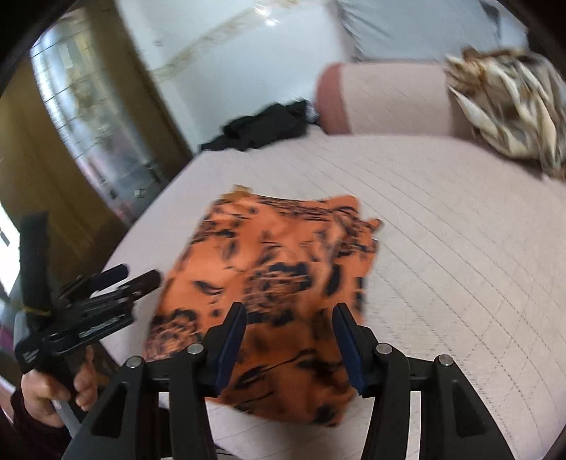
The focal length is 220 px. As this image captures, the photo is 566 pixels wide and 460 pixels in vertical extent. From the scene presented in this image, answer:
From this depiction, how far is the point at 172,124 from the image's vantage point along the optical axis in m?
0.88

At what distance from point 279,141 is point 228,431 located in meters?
0.70

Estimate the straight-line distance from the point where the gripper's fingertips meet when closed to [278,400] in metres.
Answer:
0.07

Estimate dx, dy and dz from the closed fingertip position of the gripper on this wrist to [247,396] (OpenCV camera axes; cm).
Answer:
(-3.1, 7.6, 0.6)

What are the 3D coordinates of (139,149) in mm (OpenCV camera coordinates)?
(-717, -484, 792)

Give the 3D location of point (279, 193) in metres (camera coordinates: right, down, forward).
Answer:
(-0.013, -0.107, 0.409)

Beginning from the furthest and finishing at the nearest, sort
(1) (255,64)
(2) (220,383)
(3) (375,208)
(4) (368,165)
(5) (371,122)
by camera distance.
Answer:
(1) (255,64)
(5) (371,122)
(4) (368,165)
(3) (375,208)
(2) (220,383)

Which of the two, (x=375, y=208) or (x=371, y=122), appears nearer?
(x=375, y=208)

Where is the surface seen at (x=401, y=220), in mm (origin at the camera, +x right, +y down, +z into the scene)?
(158, -38, 266)

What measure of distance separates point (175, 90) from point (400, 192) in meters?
1.18

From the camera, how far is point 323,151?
0.49 meters

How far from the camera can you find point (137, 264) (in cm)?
42.1

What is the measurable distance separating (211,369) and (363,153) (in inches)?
19.22

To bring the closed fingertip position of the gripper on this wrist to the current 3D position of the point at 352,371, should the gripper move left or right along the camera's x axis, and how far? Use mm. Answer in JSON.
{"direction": "right", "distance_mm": 26}

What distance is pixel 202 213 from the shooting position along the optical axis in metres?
0.47

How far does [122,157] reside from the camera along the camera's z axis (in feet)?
2.40

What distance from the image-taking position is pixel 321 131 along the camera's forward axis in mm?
620

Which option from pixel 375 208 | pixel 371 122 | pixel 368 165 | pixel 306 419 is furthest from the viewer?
pixel 371 122

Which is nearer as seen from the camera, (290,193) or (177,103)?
(290,193)

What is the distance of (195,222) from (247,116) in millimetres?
394

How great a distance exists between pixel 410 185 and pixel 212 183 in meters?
0.49

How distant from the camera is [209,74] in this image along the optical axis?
2.400 ft

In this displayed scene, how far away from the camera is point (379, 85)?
42.0 centimetres

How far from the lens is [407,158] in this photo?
36.7 cm

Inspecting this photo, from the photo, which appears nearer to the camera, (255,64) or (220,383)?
(220,383)

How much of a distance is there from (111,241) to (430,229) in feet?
3.56

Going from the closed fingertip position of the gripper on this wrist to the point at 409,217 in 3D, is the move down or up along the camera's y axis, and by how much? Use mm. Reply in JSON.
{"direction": "up", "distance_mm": 80}
